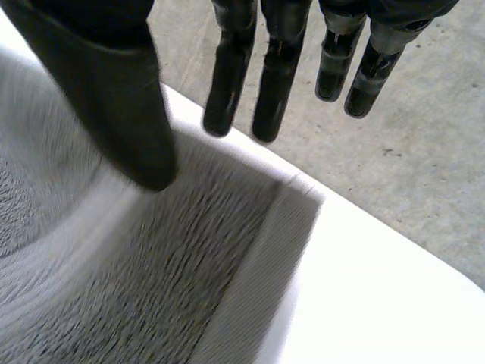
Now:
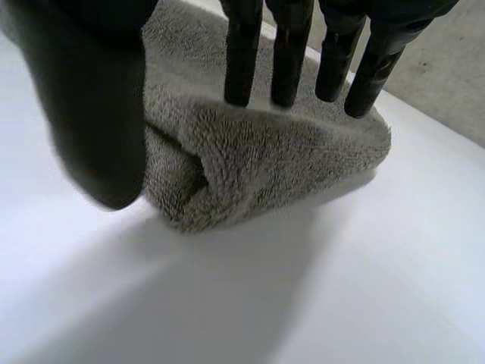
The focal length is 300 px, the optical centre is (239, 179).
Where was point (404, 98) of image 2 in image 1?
[263, 143]
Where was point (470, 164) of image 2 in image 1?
[320, 217]
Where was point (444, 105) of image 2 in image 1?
[301, 151]
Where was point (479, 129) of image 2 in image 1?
[335, 176]
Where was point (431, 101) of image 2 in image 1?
[289, 146]
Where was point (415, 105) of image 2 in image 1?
[275, 150]
